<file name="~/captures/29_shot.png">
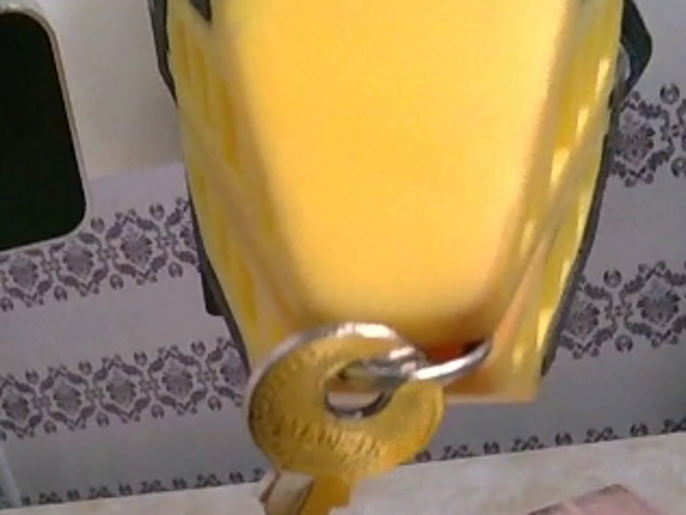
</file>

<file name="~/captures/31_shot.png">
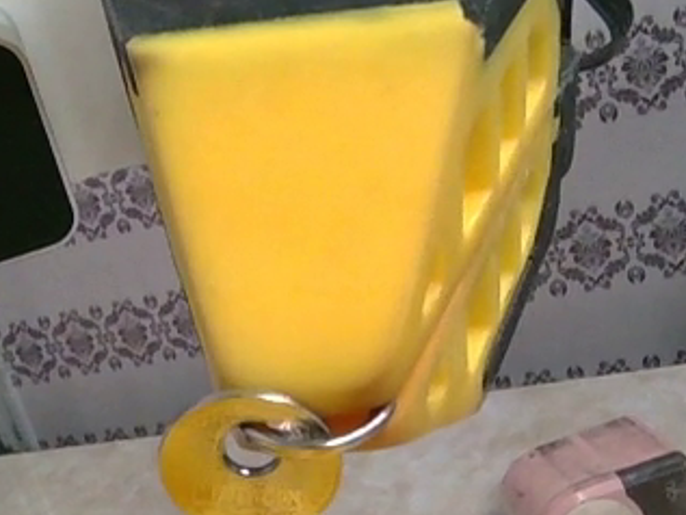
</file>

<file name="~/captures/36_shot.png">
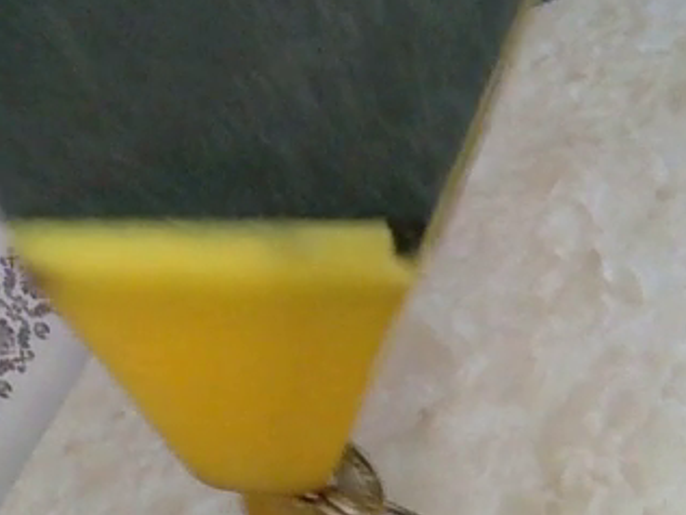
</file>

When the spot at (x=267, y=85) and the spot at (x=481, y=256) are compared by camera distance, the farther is the spot at (x=481, y=256).
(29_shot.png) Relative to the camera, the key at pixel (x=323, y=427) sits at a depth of seven centimetres.
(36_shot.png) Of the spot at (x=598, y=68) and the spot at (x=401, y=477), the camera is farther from the spot at (x=598, y=68).
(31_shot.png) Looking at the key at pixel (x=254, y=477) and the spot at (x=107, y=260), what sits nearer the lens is the key at pixel (x=254, y=477).
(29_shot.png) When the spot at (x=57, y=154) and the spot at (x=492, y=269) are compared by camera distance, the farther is the spot at (x=57, y=154).
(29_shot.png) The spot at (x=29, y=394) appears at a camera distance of eighty-two centimetres.
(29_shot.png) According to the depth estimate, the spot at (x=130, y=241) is seventy-five centimetres from the camera.
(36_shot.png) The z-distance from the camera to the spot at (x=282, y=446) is eight centimetres.
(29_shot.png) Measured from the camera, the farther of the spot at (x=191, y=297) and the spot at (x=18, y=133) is the spot at (x=191, y=297).
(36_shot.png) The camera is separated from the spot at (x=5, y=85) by seven centimetres.
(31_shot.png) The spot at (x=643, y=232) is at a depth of sixty-nine centimetres.
